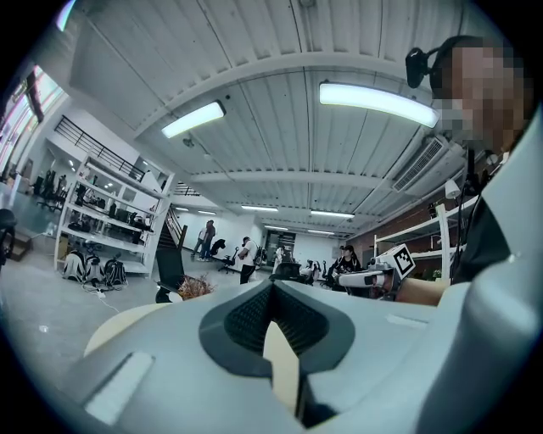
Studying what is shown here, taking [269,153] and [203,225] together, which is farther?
[203,225]

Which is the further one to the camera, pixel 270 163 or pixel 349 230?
pixel 349 230

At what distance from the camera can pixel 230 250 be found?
4782 millimetres

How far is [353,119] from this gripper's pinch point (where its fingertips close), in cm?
196.0

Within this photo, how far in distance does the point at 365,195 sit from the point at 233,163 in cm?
320.0

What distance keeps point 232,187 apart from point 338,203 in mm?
3186

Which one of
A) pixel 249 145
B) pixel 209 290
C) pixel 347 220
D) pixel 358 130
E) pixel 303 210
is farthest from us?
pixel 303 210

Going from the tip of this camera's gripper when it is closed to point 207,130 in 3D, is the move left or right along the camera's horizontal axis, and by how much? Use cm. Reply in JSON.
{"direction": "left", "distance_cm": 109.7}

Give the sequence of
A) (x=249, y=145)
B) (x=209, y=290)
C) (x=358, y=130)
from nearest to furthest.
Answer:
1. (x=209, y=290)
2. (x=358, y=130)
3. (x=249, y=145)

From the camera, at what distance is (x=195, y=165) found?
290.8 cm

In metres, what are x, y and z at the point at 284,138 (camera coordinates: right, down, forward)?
(0.205, -1.212, 1.800)

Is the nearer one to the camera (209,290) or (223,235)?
(209,290)

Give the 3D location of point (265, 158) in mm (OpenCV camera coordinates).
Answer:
(-120, -1127, 2332)

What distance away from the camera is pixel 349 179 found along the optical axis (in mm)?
2200

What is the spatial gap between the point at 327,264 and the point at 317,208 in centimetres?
229.5

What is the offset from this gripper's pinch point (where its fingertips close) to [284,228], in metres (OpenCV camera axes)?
(0.500, 0.403, 4.760)

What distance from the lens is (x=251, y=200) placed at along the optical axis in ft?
15.092

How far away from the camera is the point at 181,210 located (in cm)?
554.6

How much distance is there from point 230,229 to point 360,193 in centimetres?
447.8

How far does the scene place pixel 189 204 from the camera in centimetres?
492.6

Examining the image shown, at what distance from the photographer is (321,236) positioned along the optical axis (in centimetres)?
486.4

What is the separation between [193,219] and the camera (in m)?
5.260

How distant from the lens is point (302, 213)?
4.346 metres

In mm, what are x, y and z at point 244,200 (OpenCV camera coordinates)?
(-990, -602, 4686)

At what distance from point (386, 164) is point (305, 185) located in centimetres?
174.1

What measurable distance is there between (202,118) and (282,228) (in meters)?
4.238

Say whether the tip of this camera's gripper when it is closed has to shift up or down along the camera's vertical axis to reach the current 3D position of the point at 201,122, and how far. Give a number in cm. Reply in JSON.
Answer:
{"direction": "up", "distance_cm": 120.9}
